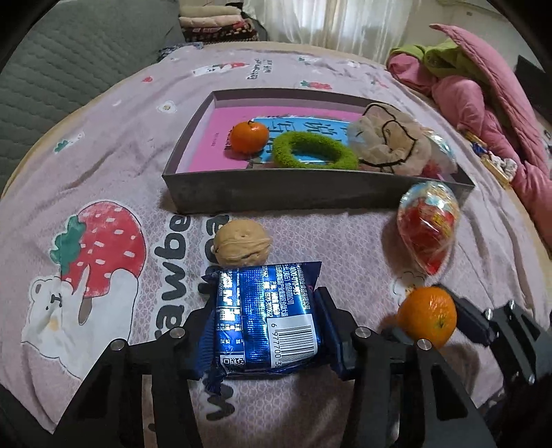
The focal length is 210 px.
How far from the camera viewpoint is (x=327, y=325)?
0.087 metres

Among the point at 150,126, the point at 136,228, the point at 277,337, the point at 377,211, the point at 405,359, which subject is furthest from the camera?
the point at 150,126

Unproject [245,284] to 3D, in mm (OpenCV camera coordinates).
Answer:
(-13, 23, 99)

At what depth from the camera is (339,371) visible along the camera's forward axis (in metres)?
0.065

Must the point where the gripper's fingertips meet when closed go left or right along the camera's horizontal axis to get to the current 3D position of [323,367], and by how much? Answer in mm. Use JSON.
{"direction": "right", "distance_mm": 28}

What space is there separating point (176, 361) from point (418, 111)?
62.0cm

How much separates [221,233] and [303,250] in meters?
0.055

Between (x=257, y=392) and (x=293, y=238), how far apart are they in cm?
9.9

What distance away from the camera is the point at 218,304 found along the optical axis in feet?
0.305

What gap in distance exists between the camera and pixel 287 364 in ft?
0.270

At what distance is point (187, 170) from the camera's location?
0.173 m

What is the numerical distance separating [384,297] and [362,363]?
7.5 cm

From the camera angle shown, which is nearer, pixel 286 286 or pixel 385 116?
pixel 286 286

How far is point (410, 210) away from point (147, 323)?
0.600 ft

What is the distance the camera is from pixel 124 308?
0.104 metres

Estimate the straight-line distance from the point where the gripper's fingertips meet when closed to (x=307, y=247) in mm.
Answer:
38

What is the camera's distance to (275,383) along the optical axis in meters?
0.092

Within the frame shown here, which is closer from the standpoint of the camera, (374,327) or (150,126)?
(374,327)

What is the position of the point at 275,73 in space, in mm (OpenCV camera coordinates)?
(6, -392, 405)

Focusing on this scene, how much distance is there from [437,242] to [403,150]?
86 mm

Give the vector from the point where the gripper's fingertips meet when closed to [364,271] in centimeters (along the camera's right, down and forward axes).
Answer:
(6.3, -1.1, 0.4)

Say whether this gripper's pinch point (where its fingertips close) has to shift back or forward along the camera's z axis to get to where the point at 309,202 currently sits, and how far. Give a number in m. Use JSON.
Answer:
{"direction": "forward", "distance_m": 0.026}

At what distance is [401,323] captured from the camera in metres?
0.094

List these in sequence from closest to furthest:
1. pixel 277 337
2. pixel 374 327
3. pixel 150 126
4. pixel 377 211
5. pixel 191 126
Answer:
1. pixel 277 337
2. pixel 374 327
3. pixel 377 211
4. pixel 191 126
5. pixel 150 126

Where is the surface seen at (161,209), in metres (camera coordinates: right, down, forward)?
(-0.086, -0.021, 0.149)

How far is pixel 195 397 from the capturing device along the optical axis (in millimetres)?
83
